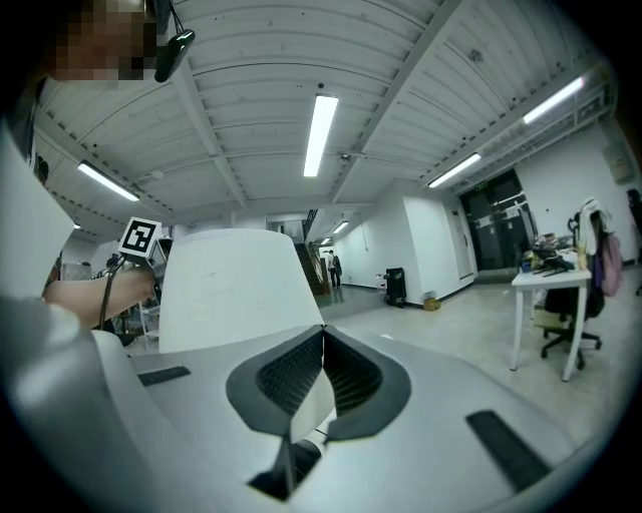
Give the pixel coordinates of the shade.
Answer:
[236,292]

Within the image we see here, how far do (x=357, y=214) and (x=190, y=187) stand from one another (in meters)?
4.489

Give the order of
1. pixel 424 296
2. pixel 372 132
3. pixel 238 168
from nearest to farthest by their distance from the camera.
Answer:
pixel 372 132 → pixel 238 168 → pixel 424 296

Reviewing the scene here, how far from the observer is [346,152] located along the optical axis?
189.6cm

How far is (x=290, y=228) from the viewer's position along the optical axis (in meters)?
5.708

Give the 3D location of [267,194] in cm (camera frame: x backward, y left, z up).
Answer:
(-314.6, 123.7, 131.0)

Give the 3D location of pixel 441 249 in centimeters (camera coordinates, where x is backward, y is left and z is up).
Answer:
(-294.0, -270.4, 8.2)

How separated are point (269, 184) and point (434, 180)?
3.291m

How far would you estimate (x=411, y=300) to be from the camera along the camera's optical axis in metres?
2.953

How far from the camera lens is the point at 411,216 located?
2900 millimetres

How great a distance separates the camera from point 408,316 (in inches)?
100.07

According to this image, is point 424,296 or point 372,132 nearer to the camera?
point 372,132

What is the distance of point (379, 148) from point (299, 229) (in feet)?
13.696

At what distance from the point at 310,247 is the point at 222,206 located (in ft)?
10.345

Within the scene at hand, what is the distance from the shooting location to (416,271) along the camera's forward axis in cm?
279.1

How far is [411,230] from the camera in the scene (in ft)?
9.314

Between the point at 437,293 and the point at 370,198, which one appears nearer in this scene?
the point at 437,293

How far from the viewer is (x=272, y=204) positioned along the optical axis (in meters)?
3.293
